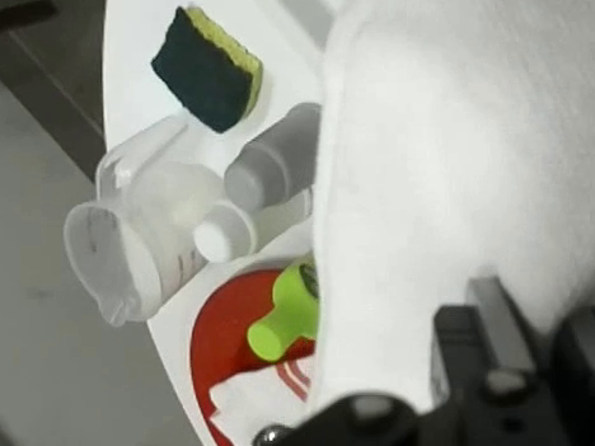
For this image, is pixel (x=26, y=339) less than 30 in away from the camera?
Answer:
No.
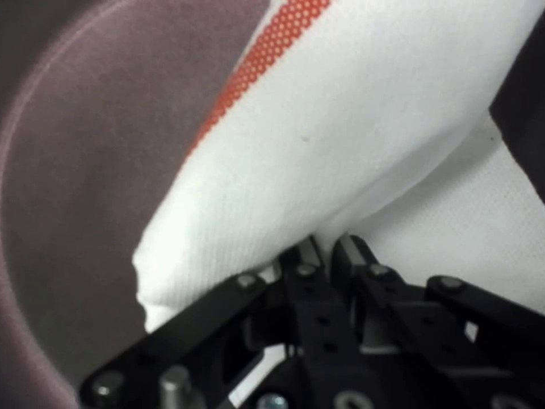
For this image, is pixel (x=324, y=333) less than 6 in away from the camera?
Answer:
Yes.
